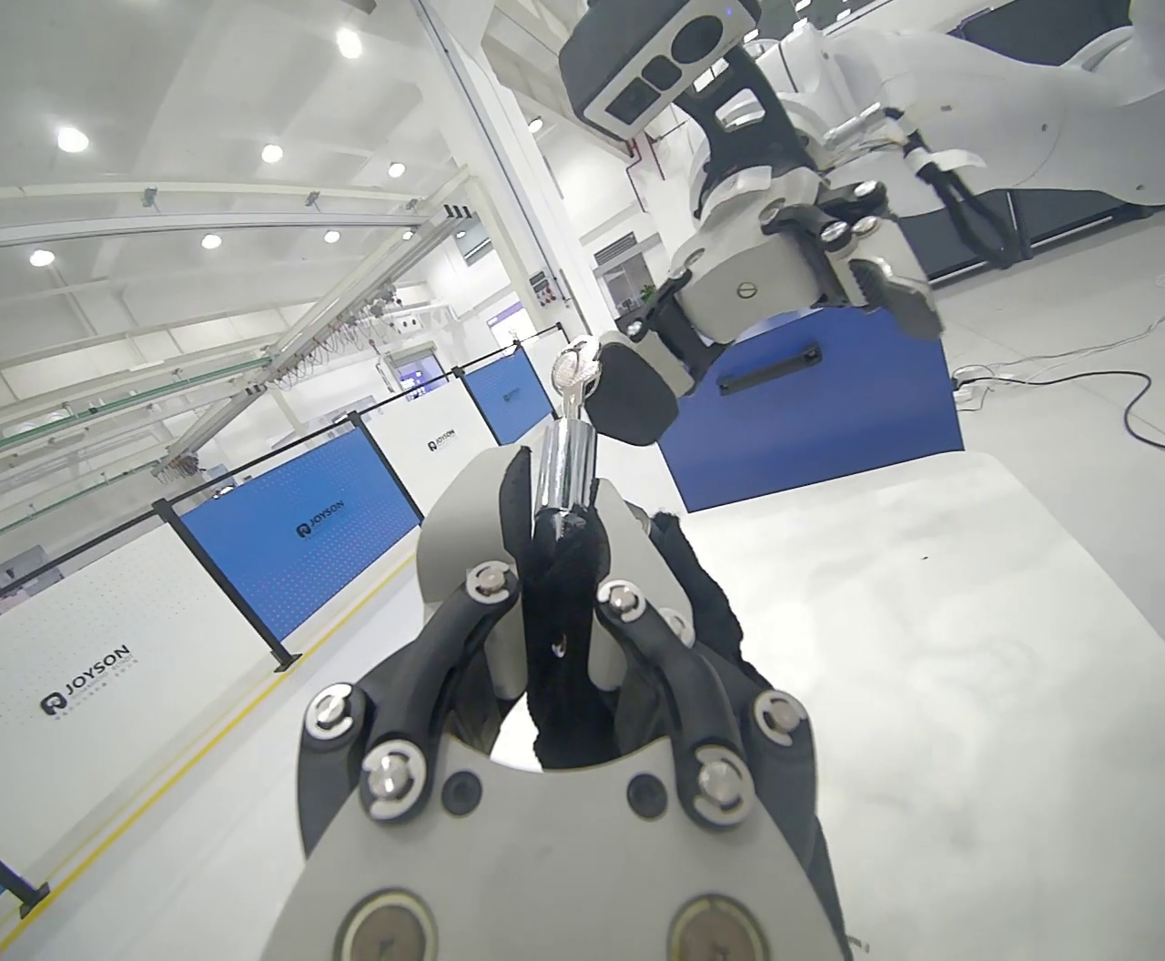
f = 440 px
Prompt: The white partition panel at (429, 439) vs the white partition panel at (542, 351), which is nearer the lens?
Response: Closer: the white partition panel at (429, 439)

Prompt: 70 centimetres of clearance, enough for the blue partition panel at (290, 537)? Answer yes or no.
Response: No

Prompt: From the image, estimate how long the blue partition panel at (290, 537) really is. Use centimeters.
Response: Roughly 136.8 centimetres at its longest.

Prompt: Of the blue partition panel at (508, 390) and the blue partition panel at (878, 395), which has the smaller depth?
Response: The blue partition panel at (878, 395) is closer to the camera.

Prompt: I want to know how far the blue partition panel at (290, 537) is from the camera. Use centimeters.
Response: It's 285.8 centimetres away.

